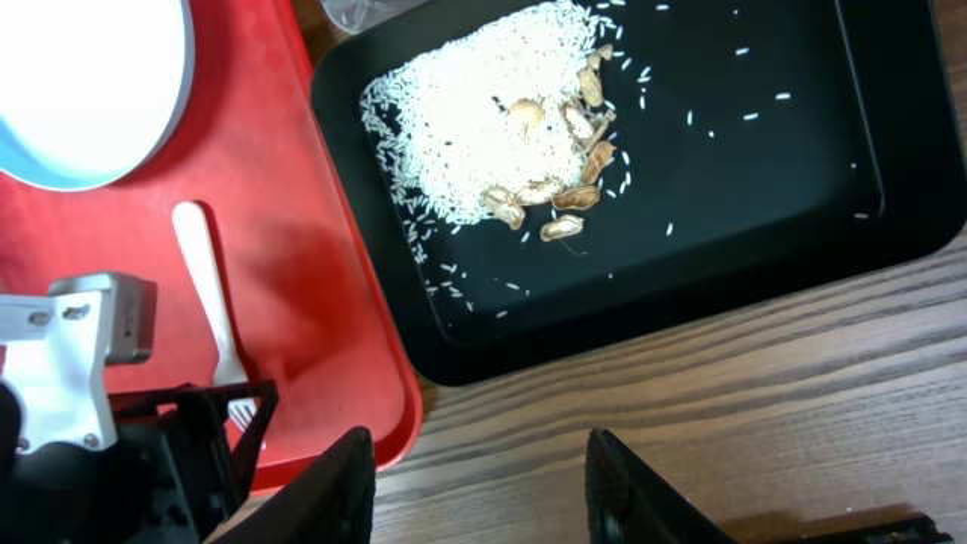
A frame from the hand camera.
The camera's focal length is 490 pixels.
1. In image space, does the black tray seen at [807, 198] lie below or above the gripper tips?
In the image, the black tray seen at [807, 198] is above the gripper tips.
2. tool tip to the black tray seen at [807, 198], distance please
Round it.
Around 24 cm, I'd say.
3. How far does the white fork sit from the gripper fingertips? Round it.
Distance is 29 cm.
